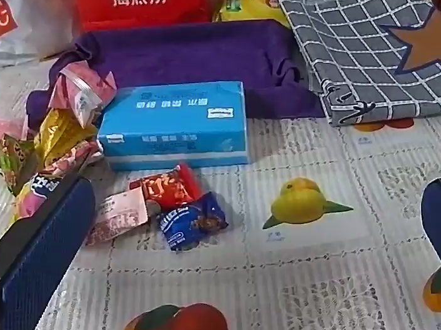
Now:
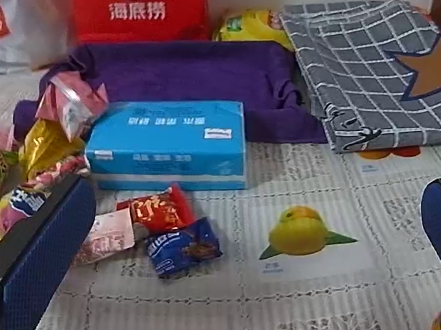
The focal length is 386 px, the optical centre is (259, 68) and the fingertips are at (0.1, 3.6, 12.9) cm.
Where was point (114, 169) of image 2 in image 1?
[125, 151]
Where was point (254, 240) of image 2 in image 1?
[258, 211]
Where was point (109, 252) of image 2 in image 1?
[125, 229]
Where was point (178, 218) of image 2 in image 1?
[186, 193]
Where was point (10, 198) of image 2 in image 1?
[31, 184]
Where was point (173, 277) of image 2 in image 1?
[184, 248]
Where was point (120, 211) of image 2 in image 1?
[132, 190]
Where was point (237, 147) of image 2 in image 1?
[239, 125]
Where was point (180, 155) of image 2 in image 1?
[186, 135]
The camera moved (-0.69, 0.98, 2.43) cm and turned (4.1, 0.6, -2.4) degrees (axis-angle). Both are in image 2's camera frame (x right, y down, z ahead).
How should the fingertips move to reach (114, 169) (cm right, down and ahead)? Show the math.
Same point in image 1: (125, 151)
Lens distortion: too large to triangulate
Depth ≈ 34.8 cm
Right of the camera ≈ -14.1 cm
Down from the camera ≈ 9.9 cm
From the fingertips = (right, down, depth) − fingertips = (-14.1, 9.9, 34.8) − (0.1, 3.6, 12.9) = (-14.2, 6.3, 21.9) cm
Between the fingers? no
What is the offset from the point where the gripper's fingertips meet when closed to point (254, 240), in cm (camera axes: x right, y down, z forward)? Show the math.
Same point in image 1: (258, 211)
Lens distortion: too large to triangulate
Depth ≈ 31.8 cm
Right of the camera ≈ -0.4 cm
Down from the camera ≈ 15.2 cm
From the fingertips = (right, down, depth) − fingertips = (-0.4, 15.2, 31.8) − (0.1, 3.6, 12.9) = (-0.5, 11.6, 18.9) cm
Between the fingers? no
